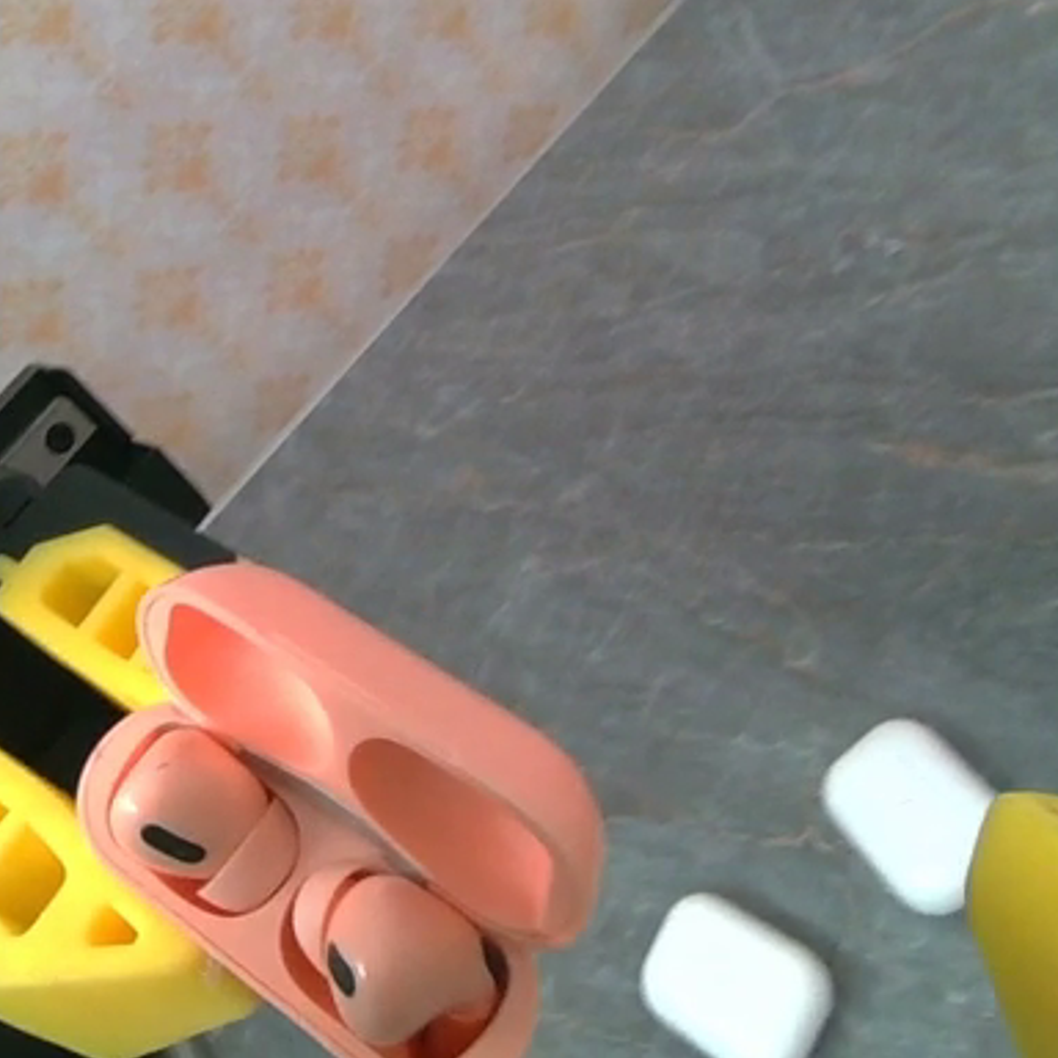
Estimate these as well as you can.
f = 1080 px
The real-world width of the salmon-pink earbud located at (406,962) is close to 16 millimetres.
In camera coordinates, the salmon-pink case located at (406,775) has a depth of 114 millimetres.
